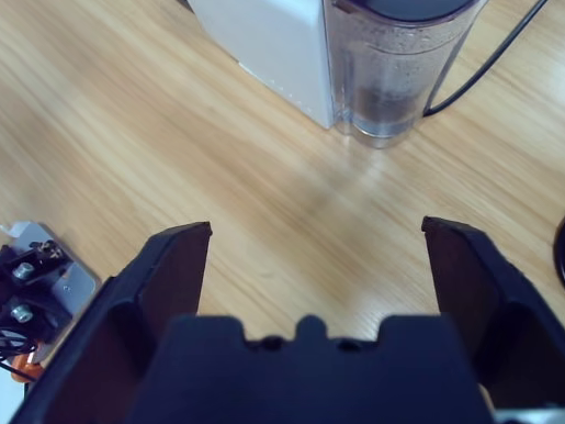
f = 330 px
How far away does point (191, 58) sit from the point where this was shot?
38.4cm.
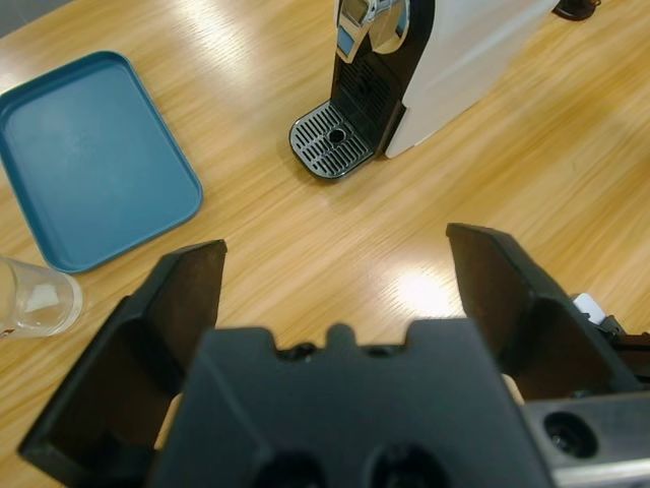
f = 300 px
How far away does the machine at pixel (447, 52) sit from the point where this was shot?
22.3cm.
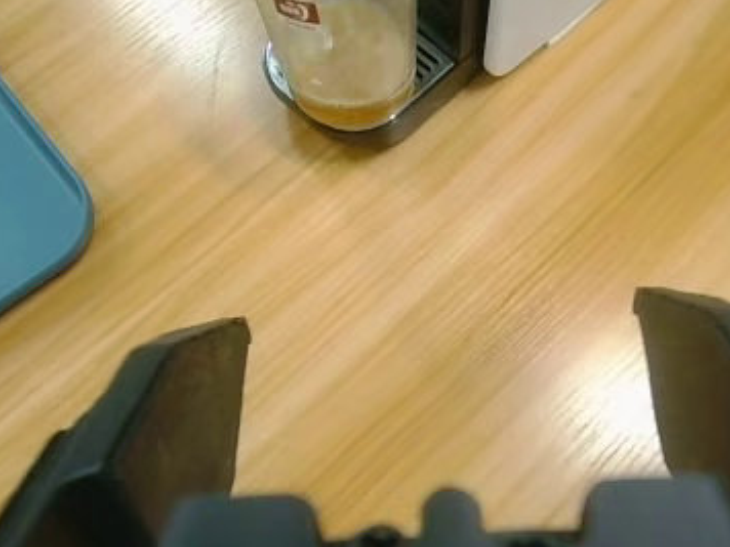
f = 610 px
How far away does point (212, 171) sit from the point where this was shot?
34.2cm.
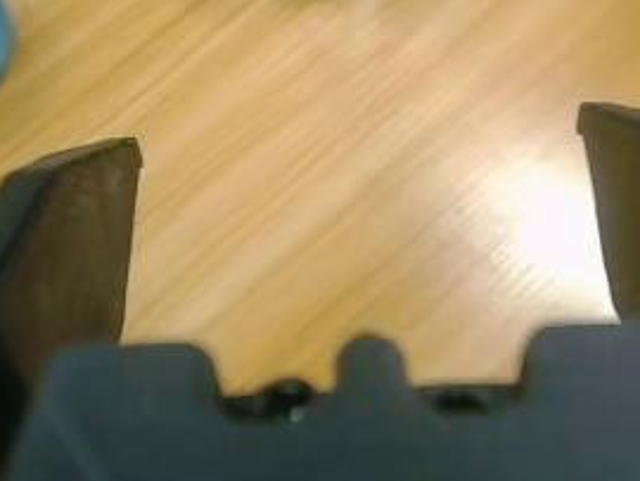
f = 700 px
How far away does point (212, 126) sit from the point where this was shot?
30.4cm.
